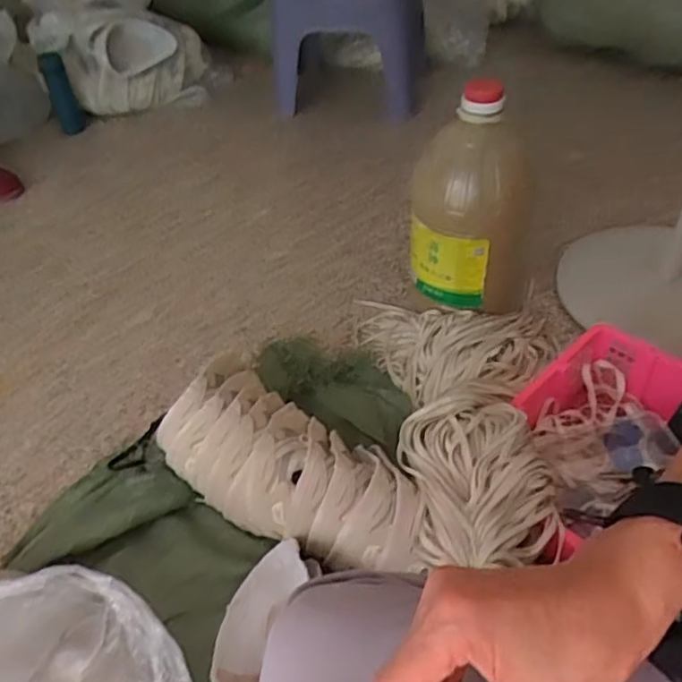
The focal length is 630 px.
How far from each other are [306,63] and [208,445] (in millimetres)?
1213

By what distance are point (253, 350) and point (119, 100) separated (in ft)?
2.658

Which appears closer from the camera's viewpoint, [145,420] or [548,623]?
[548,623]

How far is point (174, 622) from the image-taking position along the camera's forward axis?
783 millimetres

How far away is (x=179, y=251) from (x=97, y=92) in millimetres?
531

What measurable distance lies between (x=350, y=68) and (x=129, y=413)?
41.77 inches

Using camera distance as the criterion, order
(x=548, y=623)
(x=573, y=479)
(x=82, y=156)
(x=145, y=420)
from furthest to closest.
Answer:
(x=82, y=156), (x=145, y=420), (x=573, y=479), (x=548, y=623)

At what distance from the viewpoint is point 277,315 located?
1189 mm

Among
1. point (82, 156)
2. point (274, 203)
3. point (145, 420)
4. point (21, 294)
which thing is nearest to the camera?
point (145, 420)

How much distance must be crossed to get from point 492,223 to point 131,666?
842mm

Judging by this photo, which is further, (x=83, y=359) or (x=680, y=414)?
(x=83, y=359)

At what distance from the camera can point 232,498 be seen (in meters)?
0.827

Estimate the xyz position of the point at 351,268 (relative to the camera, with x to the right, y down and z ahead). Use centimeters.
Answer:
(2.1, -15.1, 130.7)

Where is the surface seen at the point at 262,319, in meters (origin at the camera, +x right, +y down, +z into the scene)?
(-0.147, -0.039, 1.187)

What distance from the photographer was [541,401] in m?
0.972

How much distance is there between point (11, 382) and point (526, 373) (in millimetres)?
871

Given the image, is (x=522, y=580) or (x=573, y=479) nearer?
(x=522, y=580)

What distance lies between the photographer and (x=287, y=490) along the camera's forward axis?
0.793 m

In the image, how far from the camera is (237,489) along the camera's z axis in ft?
2.675

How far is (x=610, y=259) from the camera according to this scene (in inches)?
56.24

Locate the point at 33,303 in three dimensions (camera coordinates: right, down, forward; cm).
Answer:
(-59.1, -7.1, 121.6)

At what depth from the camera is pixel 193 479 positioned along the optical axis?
875 mm

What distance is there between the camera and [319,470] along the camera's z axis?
80.7 cm
